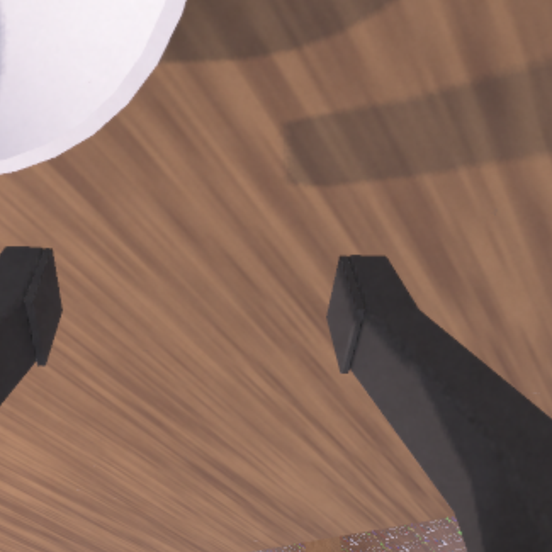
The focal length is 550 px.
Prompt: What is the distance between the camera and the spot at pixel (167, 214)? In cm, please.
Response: 15.3 centimeters

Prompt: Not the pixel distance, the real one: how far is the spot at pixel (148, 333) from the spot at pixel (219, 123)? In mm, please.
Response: 89 millimeters

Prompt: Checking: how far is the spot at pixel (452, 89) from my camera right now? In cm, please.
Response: 13.0 centimeters

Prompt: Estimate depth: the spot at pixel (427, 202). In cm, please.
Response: 15.5 centimeters

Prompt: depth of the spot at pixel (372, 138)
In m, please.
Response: 0.139 meters

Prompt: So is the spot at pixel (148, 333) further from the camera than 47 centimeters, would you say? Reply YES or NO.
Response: NO

